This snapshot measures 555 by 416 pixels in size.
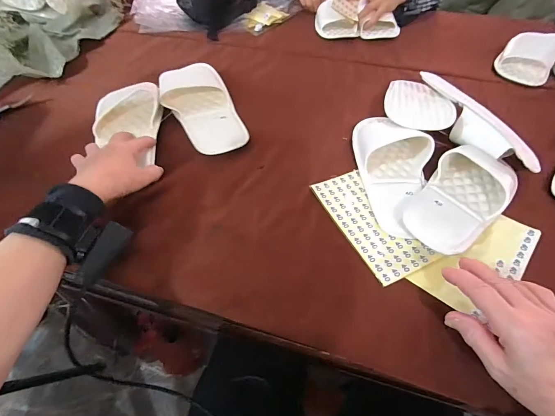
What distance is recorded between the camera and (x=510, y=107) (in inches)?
23.55

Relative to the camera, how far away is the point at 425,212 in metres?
0.380

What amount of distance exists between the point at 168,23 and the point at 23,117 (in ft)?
1.321

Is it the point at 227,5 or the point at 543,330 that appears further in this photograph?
the point at 227,5

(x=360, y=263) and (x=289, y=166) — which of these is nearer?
(x=360, y=263)

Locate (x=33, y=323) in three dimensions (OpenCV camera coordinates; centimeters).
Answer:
(-22.7, 10.8, 28.8)

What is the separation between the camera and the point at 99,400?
0.958 m

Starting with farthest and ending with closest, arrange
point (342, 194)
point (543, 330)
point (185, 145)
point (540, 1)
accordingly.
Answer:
1. point (540, 1)
2. point (185, 145)
3. point (342, 194)
4. point (543, 330)

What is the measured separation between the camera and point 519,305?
0.826 feet

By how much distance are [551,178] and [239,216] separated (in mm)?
458

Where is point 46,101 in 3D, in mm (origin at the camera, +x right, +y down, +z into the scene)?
(-428, -198, 573)

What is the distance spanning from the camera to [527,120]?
0.568 meters

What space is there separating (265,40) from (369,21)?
25.9 cm

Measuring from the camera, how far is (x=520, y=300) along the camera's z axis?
0.256 meters

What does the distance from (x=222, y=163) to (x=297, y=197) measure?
0.422 feet

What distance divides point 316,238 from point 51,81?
0.619 metres

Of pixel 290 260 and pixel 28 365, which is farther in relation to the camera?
pixel 28 365

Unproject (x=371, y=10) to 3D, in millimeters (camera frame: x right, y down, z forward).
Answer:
(226, -477, 741)

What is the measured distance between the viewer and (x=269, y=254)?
36.9 cm

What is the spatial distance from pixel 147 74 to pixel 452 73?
0.643 m

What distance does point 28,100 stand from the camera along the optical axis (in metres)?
0.565

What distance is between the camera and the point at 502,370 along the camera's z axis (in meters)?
0.244

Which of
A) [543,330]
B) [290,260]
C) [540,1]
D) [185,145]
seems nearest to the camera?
[543,330]
